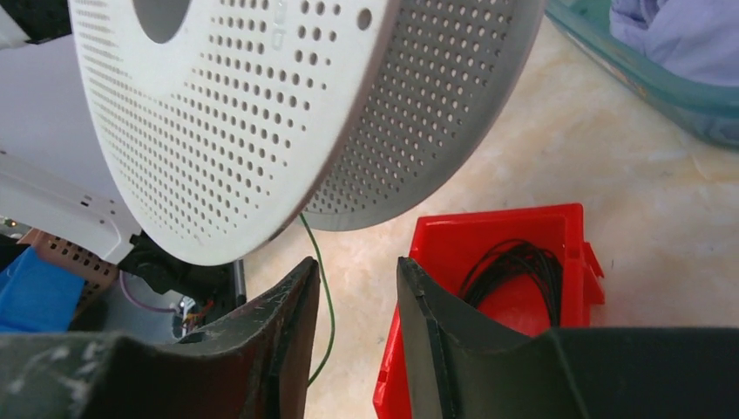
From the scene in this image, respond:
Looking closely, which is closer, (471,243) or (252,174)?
(252,174)

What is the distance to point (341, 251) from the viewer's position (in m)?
0.46

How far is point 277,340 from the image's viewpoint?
80mm

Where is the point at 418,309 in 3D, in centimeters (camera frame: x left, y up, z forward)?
(-1.2, -2.5, 9.6)

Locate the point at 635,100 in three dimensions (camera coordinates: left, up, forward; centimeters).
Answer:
(-23.7, 9.9, 33.1)

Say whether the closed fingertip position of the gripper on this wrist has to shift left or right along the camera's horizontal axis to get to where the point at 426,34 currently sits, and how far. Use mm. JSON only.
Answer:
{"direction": "right", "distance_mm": 23}

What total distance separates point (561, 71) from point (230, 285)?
50.7cm

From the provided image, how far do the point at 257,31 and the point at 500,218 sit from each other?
0.701ft

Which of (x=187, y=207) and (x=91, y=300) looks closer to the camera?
(x=187, y=207)

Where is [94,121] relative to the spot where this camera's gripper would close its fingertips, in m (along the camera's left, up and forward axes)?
(0.125, 0.063, 0.025)

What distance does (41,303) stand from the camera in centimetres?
66.4

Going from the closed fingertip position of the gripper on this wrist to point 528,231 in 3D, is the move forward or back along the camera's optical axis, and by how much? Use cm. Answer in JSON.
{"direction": "forward", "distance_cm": 10.7}

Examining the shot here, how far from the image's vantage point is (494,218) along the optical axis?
0.26m

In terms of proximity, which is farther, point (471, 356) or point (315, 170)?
point (315, 170)

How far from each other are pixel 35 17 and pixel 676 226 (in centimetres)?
48.7

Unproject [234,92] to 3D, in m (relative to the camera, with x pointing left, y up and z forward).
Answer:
(0.034, 0.030, 0.095)

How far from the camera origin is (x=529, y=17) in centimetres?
10.5

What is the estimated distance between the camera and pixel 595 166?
322 mm

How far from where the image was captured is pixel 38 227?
42.0 cm

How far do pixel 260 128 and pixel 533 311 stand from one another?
0.26 meters

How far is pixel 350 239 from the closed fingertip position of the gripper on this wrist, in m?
0.31

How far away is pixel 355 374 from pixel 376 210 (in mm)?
258

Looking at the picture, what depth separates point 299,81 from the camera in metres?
0.08

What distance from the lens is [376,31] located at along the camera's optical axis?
6.5 cm

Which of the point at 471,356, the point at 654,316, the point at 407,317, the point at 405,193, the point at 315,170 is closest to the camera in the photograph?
the point at 471,356

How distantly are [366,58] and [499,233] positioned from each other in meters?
0.23

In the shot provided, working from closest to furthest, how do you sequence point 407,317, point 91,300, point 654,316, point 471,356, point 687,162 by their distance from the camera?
point 471,356, point 407,317, point 654,316, point 687,162, point 91,300
